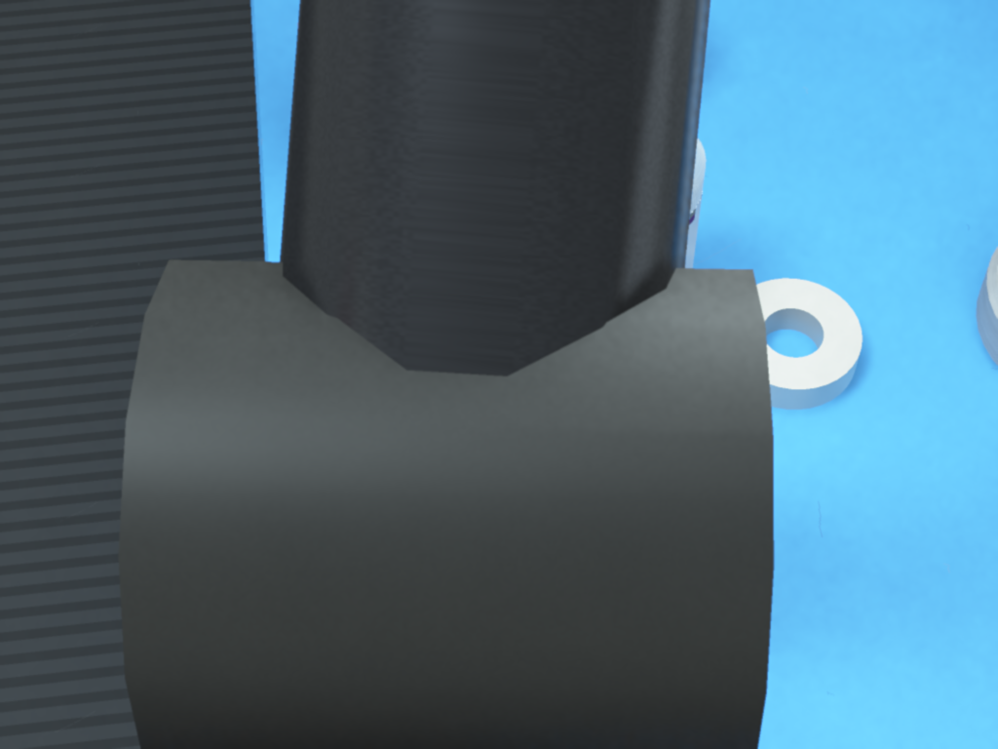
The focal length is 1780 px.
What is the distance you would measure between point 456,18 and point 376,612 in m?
0.077

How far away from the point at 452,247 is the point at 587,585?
0.155 feet

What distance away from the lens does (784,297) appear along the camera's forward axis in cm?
94.0

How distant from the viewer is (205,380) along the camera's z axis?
0.234 m

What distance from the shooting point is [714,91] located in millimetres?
1051

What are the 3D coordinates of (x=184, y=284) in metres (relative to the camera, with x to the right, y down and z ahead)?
(-0.044, -0.013, 0.249)

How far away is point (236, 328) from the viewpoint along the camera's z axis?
0.239 meters

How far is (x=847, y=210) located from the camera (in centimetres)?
99.9

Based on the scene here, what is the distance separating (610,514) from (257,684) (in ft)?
0.168

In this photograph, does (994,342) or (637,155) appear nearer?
(637,155)

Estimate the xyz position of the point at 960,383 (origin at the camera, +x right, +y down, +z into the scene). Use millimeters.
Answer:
(241, 5, 931)

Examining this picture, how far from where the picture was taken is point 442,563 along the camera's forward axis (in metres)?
0.227

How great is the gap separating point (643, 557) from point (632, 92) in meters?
0.062

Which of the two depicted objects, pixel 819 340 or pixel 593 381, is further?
pixel 819 340

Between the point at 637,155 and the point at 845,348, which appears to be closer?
the point at 637,155

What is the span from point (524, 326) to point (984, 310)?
0.742 metres

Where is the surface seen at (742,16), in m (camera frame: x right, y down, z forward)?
(0.148, -0.218, 1.087)

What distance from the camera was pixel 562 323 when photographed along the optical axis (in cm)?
23.6

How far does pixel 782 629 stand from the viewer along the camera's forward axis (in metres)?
0.851

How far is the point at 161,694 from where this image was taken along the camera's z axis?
0.770 ft

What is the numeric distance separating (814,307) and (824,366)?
3.7 centimetres
